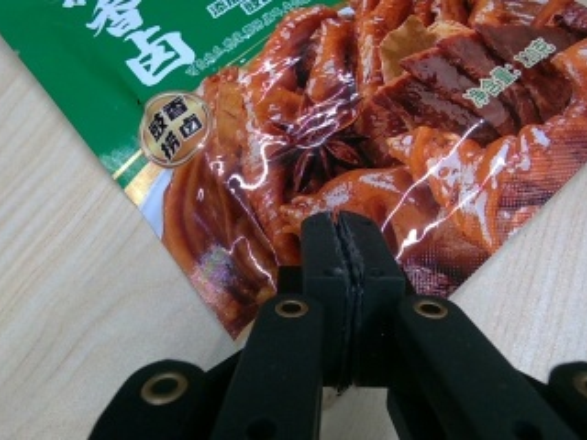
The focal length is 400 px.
Where in the image can you see the packet? Answer: <351, 110>
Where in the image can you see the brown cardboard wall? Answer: brown cardboard wall not visible
